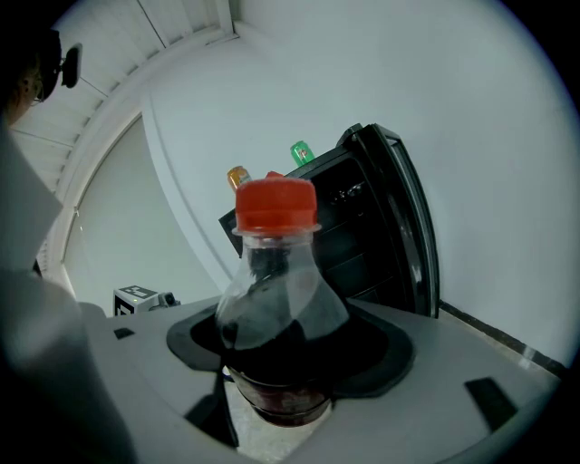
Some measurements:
Say the depth of the spot at pixel column 189, row 206. Tell me briefly. Answer: Close to 0.651 metres.
For this photo, is the spot at pixel column 188, row 196 or the spot at pixel column 184, row 300 closer to the camera? Tell me briefly. Answer: Going with the spot at pixel column 188, row 196.
Next: the spot at pixel column 209, row 247 or the spot at pixel column 246, row 137, which is closer to the camera? Reply in plain English. Answer: The spot at pixel column 246, row 137, by the look of it.
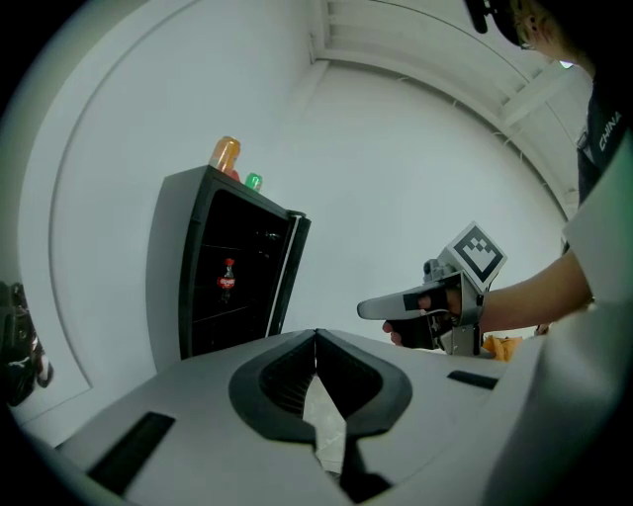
Say the depth of the bottle at column 228, row 279. Tell me briefly. Answer: Close to 0.459 metres.
Next: the spot at pixel column 291, row 239 or the spot at pixel column 424, row 213, which is closer to the camera? Reply in plain English. Answer: The spot at pixel column 291, row 239, by the look of it.
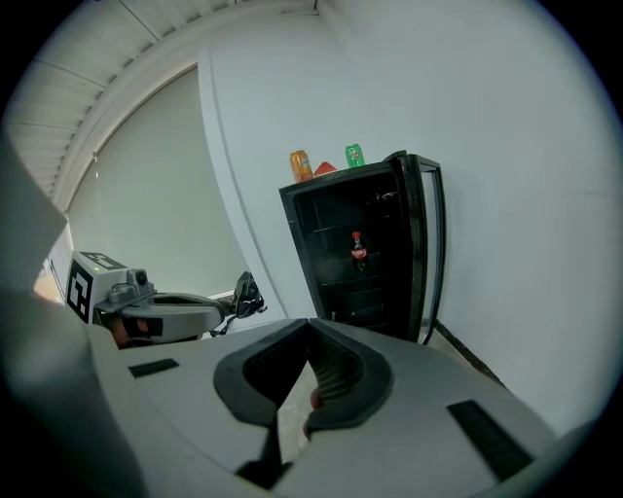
Say the depth of the bottle at column 357, row 250. Tell me briefly. Answer: Close to 0.552 metres.
Next: the spot at pixel column 280, row 193 or the green can at column 353, row 155, which is closer to the camera? Reply in plain English. Answer: The spot at pixel column 280, row 193, by the look of it.
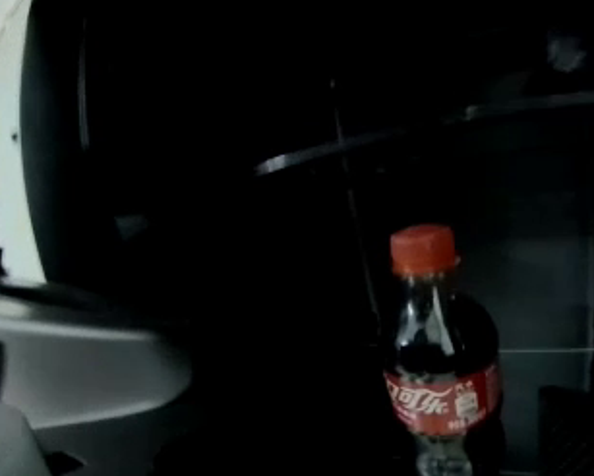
Say the depth of the spot at pixel column 473, row 378. Tell me briefly. Answer: Close to 0.111 metres.
Next: the cola bottle at column 438, row 380 or the spot at pixel column 500, row 289, which is closer to the camera? Reply in plain English. Answer: The cola bottle at column 438, row 380, by the look of it.
